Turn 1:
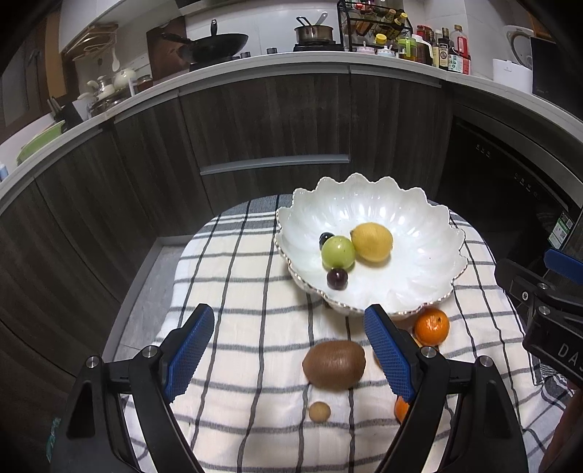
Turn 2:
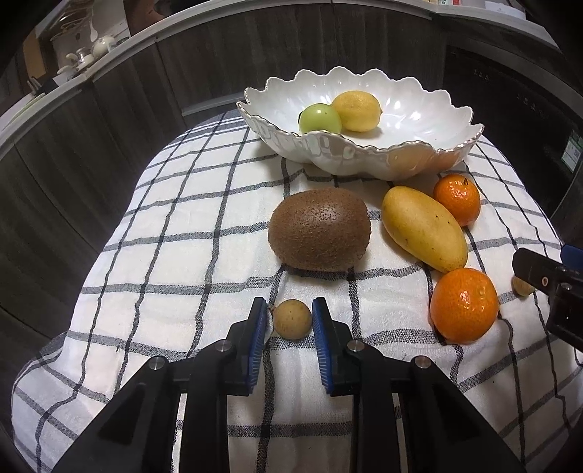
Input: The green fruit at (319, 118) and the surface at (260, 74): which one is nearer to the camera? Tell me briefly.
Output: I'd say the green fruit at (319, 118).
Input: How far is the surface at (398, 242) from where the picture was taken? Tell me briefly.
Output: Around 14.4 cm.
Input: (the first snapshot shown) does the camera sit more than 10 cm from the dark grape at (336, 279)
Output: yes
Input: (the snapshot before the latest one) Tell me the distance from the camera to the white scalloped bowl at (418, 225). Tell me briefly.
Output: About 34.3 cm from the camera.
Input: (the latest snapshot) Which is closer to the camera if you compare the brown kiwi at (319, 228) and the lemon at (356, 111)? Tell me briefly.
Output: Pretty sure it's the brown kiwi.
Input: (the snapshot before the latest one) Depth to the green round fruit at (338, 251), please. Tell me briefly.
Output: Estimated at 29.7 cm.
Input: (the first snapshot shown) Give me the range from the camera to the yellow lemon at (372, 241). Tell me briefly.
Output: Around 30.0 cm.
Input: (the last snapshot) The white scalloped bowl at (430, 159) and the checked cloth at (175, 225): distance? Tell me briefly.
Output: approx 23.0 cm
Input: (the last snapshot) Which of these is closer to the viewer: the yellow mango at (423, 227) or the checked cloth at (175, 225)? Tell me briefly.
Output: The yellow mango is closer.
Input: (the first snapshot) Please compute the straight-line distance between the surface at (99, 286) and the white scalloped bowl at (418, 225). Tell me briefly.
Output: roughly 105.1 cm
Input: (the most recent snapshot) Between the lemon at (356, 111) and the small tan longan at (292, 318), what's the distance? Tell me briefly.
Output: ~22.8 cm
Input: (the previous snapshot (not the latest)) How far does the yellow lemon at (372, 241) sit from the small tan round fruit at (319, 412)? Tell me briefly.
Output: I'd say 22.8 cm.
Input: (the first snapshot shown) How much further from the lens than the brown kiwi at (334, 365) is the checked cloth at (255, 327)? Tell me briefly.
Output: 8.5 cm behind.
